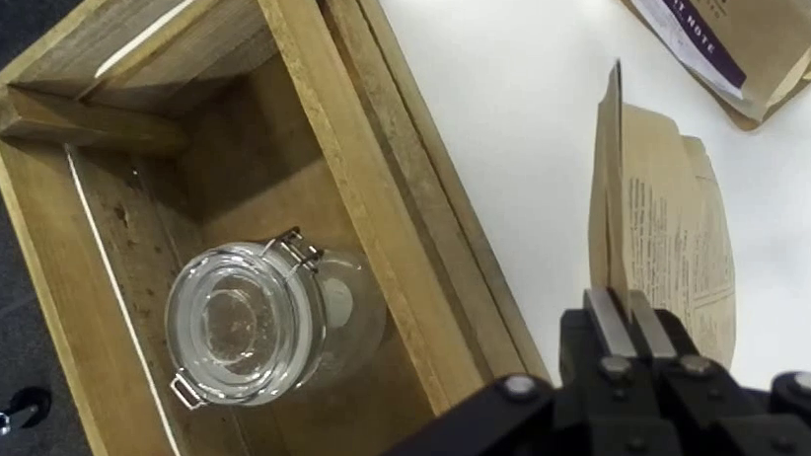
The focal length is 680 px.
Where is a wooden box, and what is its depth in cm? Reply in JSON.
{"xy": [206, 118], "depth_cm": 51.7}
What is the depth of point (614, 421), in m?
0.103
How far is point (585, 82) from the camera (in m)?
0.416
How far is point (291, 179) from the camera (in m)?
0.492
